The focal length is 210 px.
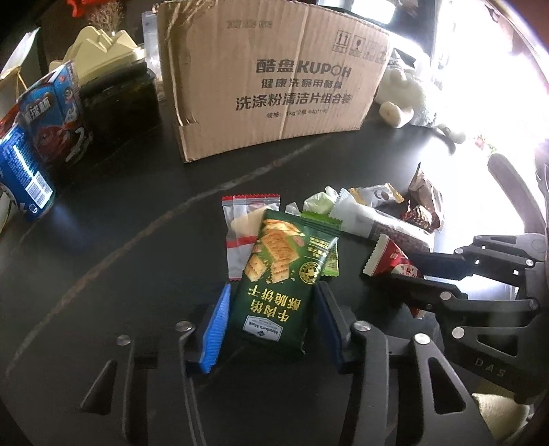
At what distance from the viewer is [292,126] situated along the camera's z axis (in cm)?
20.0

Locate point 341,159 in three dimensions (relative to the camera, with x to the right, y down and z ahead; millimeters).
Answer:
(76, -81, 212)

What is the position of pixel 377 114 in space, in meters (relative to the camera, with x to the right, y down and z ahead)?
(0.192, -0.217, 0.306)

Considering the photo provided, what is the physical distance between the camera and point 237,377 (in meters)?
0.102

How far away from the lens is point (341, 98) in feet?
0.616

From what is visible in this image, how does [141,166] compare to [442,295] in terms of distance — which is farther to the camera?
[141,166]

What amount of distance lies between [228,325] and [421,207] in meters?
0.194

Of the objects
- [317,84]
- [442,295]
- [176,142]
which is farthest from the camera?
[176,142]

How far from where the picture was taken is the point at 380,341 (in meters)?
0.065

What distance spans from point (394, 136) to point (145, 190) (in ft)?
1.139

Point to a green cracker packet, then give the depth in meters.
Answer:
[281, 274], 0.119 meters

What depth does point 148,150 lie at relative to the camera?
0.191m

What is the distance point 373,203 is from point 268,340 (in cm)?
14.4

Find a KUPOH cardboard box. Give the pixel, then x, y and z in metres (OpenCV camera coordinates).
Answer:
[270, 75], at (-0.001, -0.129, 0.137)

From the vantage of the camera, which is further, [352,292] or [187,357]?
[352,292]

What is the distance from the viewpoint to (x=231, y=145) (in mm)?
188

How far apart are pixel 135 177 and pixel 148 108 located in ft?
0.388

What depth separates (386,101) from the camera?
311 mm

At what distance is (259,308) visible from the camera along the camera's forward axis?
0.110 meters
